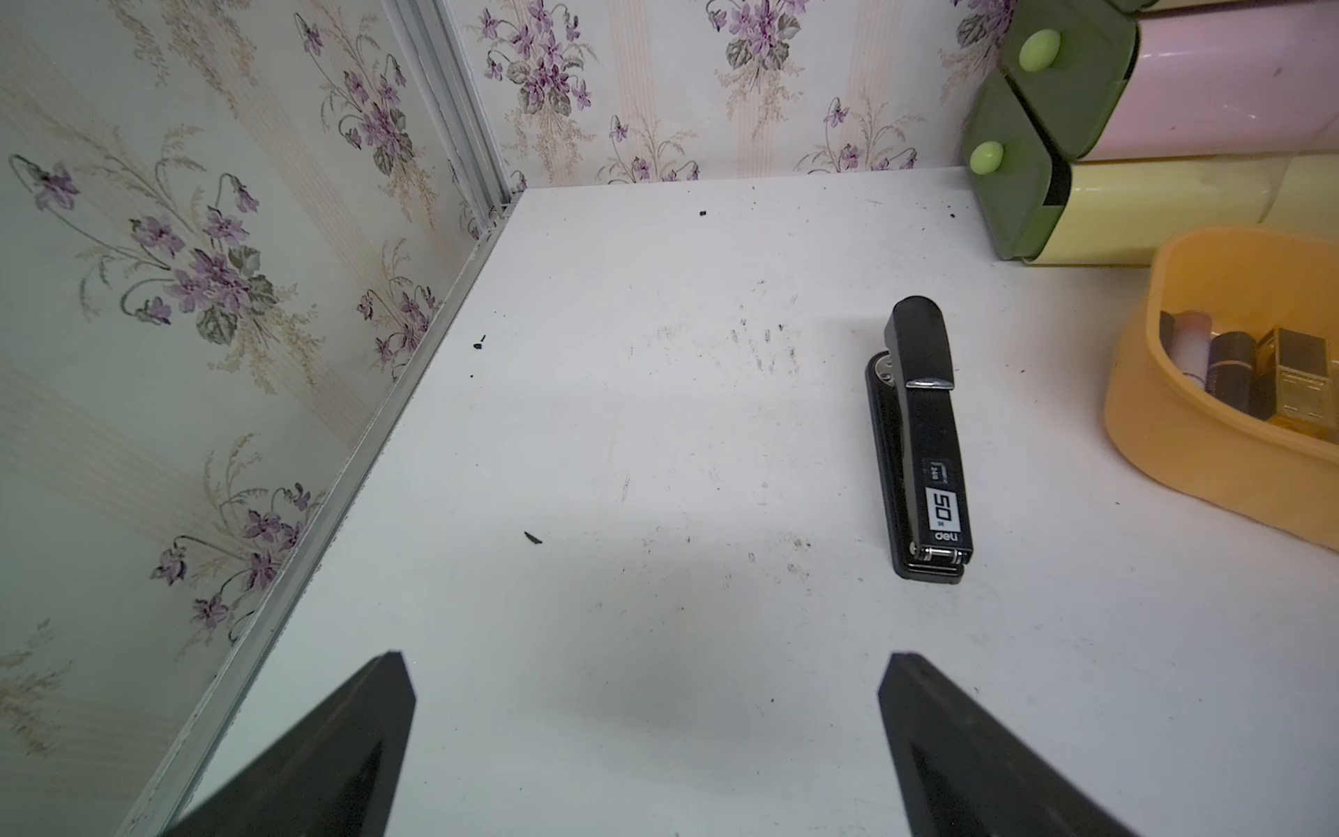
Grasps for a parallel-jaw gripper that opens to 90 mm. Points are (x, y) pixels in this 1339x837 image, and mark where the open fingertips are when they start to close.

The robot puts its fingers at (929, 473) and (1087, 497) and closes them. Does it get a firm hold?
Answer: No

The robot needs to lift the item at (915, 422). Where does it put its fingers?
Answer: [[868, 424], [967, 431]]

